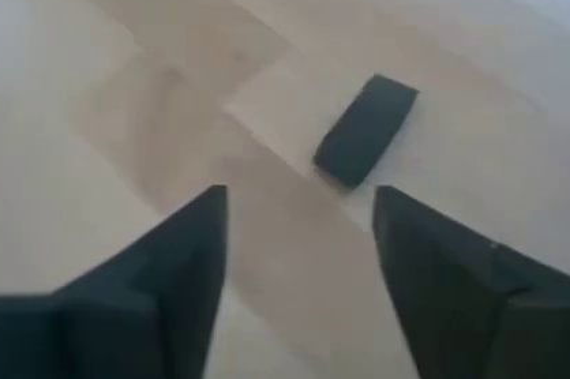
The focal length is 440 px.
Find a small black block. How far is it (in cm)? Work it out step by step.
Position in the image: (360, 137)
Edges: (333, 176), (395, 82)
Size in pixels = √((395 - 333)² + (176 - 82)²) = 113 px
Actual size ≈ 4.5 cm
Depth = focal length × actual size / size in pixels = 440 × 4.5 / 113 = 17.5 cm
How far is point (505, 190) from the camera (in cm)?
16.8
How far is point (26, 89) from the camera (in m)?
0.195
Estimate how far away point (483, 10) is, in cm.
21.7
